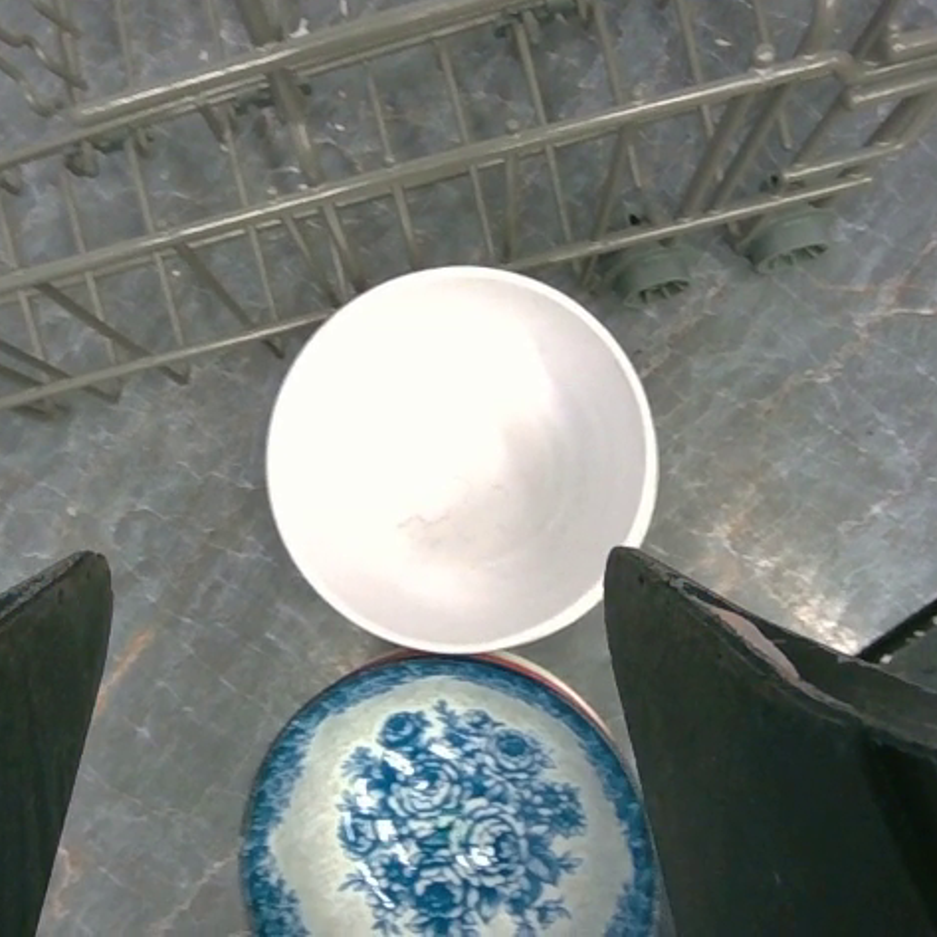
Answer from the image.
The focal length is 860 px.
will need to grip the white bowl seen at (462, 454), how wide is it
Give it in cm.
Approximately 11.1 cm.

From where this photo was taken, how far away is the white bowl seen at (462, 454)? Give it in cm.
Approximately 28.6 cm.

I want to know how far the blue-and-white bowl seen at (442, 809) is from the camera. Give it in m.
Approximately 0.287 m.

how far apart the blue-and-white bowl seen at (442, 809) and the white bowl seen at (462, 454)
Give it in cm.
Approximately 12.0 cm.

